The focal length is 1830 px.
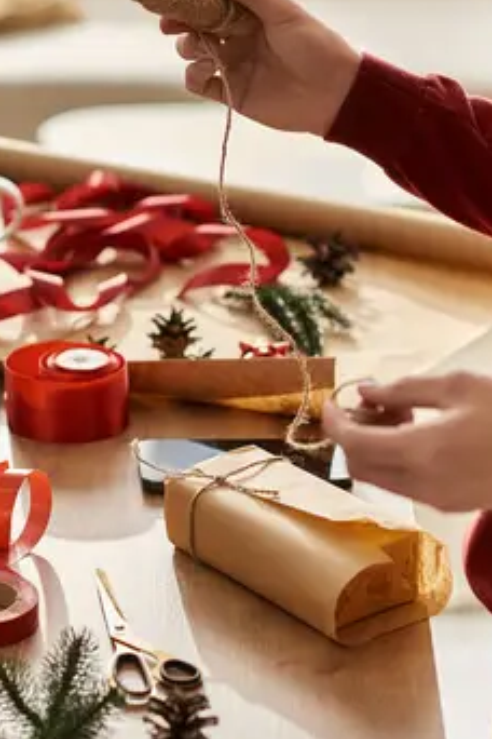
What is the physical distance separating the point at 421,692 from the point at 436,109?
1.30ft

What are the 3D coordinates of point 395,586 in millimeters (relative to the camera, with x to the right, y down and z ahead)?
(86, 124, 1048)

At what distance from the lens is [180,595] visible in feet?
3.55

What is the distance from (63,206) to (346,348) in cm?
38

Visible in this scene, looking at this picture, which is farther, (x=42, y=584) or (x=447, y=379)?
(x=42, y=584)

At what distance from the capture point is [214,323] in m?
1.48

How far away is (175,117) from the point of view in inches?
111

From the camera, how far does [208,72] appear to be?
118 centimetres

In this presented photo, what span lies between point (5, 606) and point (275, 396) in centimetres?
33

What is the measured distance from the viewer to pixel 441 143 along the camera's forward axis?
119 centimetres

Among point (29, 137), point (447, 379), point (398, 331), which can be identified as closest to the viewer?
point (447, 379)

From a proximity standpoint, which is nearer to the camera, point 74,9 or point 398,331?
point 398,331

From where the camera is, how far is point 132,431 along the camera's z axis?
131 cm

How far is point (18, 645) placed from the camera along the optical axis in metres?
1.03

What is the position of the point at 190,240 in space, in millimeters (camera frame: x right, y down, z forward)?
(-49, -114, 1617)

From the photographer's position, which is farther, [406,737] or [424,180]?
[424,180]

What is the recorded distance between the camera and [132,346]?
142cm

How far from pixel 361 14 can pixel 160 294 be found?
2452 mm

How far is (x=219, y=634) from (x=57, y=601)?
102 mm

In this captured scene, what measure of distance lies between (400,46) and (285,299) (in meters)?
2.33

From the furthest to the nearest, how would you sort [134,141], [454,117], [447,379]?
[134,141], [454,117], [447,379]

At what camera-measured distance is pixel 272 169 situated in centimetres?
234

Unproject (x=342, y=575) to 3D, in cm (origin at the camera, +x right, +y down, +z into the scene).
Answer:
(5, 11, 102)
